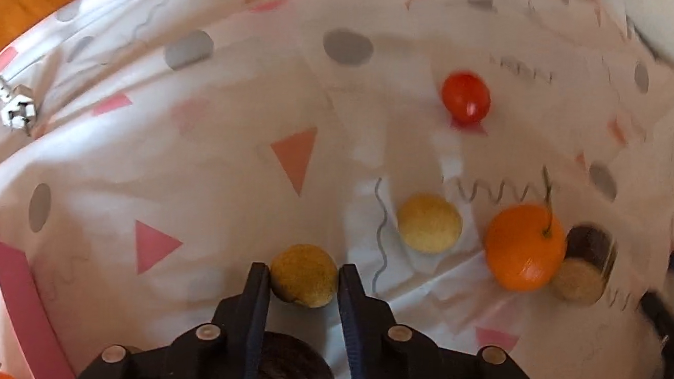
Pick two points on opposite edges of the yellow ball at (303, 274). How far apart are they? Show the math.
Actual size ≈ 2.4 cm
Edges: (303, 244), (303, 306)
Size in pixels = 306 - 244 = 62 px
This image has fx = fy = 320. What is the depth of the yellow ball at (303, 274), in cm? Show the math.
Distance = focal length × actual size / size in pixels = 320 × 2.4 / 62 = 12.4 cm
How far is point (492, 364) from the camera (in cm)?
5.9
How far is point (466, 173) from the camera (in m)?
0.148
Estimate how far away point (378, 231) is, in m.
0.137
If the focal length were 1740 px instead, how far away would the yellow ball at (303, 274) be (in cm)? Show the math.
Distance = focal length × actual size / size in pixels = 1740 × 2.4 / 62 = 67.4 cm
